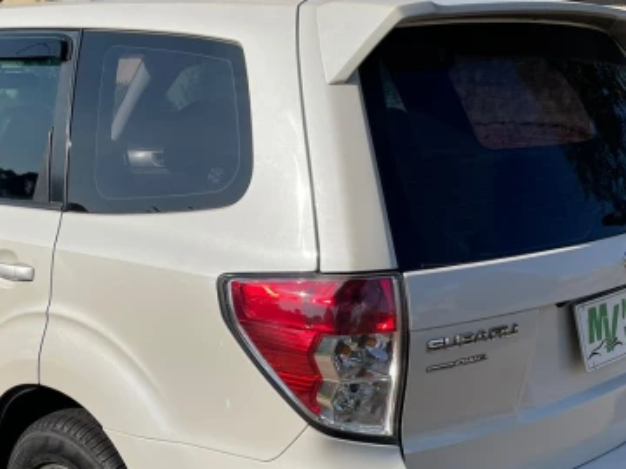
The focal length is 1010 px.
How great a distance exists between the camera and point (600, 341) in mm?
2621

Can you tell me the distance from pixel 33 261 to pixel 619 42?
6.17 feet

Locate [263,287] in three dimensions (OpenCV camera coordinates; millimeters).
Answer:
(-109, 117, 2223)

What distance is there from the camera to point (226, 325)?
225cm

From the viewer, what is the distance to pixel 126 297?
246 cm

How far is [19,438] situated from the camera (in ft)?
9.39

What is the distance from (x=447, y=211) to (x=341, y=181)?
0.29 m

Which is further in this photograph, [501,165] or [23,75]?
[23,75]

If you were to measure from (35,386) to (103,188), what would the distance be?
0.58m

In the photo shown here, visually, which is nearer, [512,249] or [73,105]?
[512,249]

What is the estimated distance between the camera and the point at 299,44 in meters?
2.38

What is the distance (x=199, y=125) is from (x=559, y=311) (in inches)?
39.2

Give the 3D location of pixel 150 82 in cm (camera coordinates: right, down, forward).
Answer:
(-44, -41, 272)

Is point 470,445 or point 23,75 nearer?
point 470,445

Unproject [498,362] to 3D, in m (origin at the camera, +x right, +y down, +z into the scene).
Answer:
(0.43, 0.30, 2.35)

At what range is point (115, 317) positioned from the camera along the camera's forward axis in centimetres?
248

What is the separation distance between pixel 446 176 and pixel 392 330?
0.45 meters

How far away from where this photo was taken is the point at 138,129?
2.70 metres

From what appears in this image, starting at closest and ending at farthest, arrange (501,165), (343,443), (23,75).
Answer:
1. (343,443)
2. (501,165)
3. (23,75)

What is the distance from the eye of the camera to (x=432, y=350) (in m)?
2.21

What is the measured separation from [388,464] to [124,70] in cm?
132

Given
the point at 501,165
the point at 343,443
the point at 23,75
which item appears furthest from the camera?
the point at 23,75

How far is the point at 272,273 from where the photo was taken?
7.28 feet
